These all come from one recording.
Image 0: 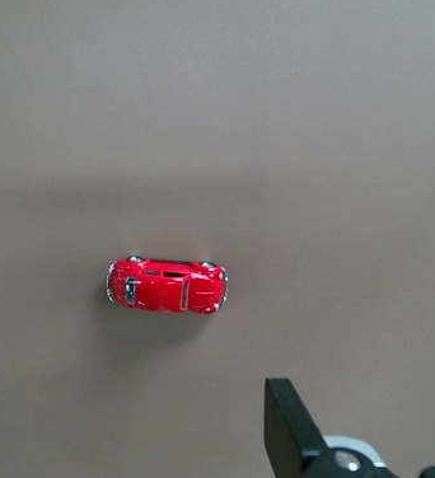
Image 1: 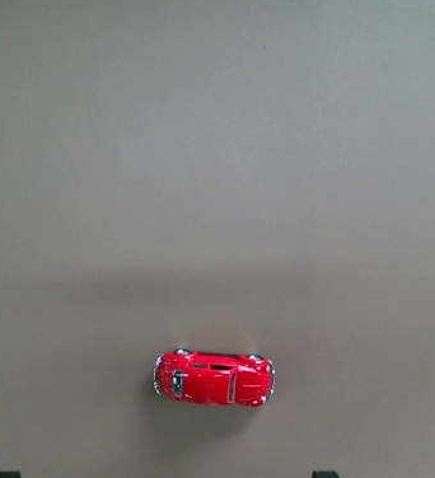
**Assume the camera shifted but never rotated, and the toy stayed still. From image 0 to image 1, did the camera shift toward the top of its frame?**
yes

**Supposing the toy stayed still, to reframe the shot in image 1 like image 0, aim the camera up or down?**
down

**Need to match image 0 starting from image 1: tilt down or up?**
down

